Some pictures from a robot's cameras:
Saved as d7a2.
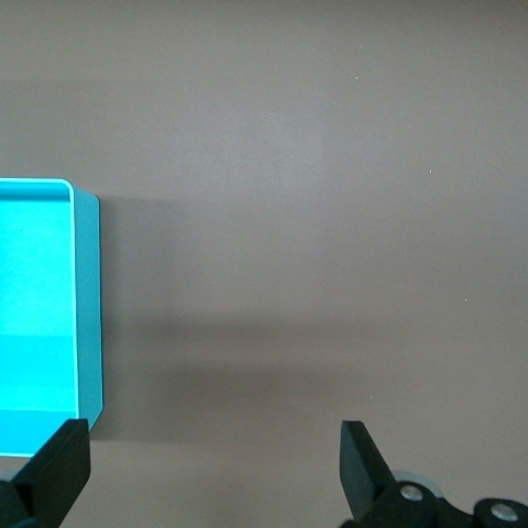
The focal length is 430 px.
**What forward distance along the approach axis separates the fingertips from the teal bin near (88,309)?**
13.9 inches

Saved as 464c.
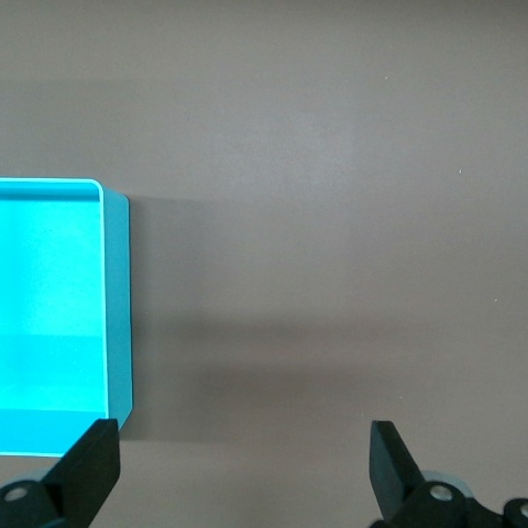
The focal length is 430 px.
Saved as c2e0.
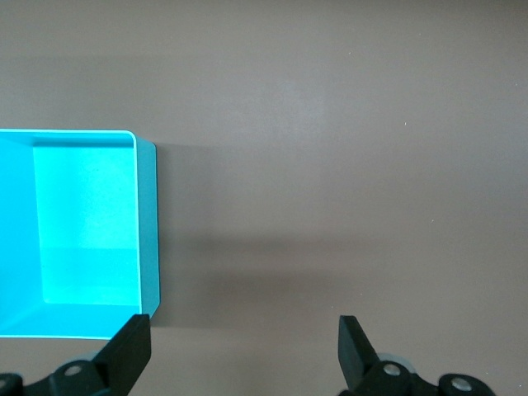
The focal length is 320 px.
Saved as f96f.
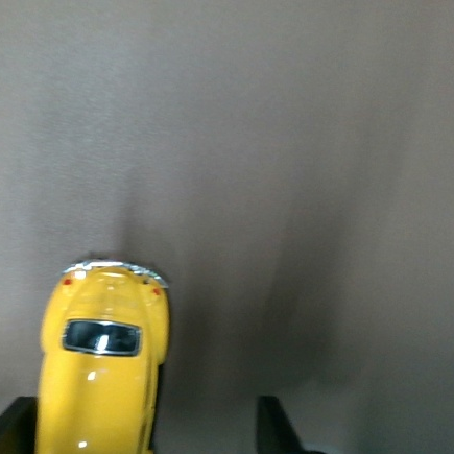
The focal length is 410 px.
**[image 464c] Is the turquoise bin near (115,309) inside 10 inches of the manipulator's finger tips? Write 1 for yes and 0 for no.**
0

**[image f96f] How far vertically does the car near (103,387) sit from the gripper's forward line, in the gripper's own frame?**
up by 0.9 inches

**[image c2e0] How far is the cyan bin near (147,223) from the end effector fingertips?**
15.5 inches

